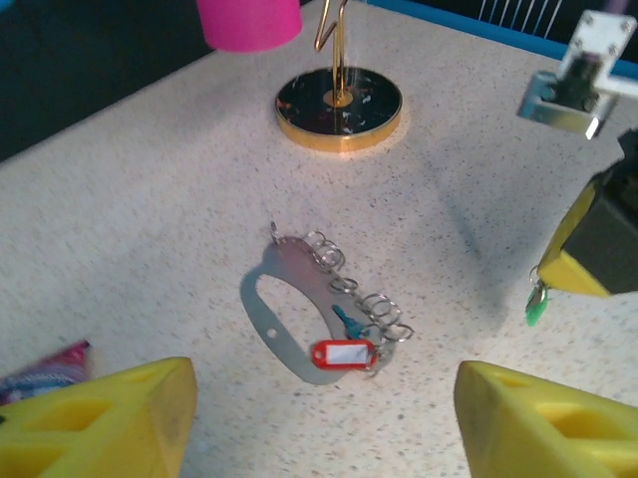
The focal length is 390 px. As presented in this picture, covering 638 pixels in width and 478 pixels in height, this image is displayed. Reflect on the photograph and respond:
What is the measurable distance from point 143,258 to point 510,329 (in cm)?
32.6

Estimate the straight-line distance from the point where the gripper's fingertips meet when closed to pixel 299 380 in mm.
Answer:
207

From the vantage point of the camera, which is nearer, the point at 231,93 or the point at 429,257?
the point at 429,257

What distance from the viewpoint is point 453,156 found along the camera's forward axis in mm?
431

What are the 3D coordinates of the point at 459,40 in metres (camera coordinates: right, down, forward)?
(0.216, -0.306, 0.593)

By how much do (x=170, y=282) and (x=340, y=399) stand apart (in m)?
0.179

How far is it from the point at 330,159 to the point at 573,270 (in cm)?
27.8

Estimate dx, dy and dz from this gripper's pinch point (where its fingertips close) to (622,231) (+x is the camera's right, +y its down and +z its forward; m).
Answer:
(0.151, -0.038, 0.100)

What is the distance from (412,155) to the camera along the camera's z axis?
1.424 ft

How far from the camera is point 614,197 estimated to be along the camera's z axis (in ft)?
0.634

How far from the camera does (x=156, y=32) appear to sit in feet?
1.706

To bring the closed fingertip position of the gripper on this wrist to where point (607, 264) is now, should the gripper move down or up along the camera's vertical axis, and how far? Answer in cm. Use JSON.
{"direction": "up", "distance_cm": 2.1}

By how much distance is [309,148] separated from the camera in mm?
449

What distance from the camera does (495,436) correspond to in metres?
0.073

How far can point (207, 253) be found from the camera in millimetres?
363

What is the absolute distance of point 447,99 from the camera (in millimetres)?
499

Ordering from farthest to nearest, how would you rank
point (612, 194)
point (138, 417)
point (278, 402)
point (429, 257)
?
point (429, 257) → point (278, 402) → point (612, 194) → point (138, 417)

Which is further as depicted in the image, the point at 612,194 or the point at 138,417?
the point at 612,194

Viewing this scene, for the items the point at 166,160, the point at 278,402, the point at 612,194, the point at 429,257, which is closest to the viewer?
the point at 612,194

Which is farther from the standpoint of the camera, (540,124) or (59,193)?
(540,124)

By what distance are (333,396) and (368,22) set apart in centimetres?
60.5

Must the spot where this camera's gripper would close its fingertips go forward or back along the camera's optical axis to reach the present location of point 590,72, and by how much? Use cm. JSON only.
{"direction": "forward", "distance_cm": 8.6}

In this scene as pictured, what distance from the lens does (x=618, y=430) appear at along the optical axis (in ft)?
0.204

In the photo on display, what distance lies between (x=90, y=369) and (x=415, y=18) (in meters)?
0.678

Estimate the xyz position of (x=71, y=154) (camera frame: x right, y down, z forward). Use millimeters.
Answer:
(-298, -101, 462)

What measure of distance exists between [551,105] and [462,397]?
16.8 centimetres

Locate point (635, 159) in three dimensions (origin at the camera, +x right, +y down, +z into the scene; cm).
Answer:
(15.7, -3.9, 19.1)
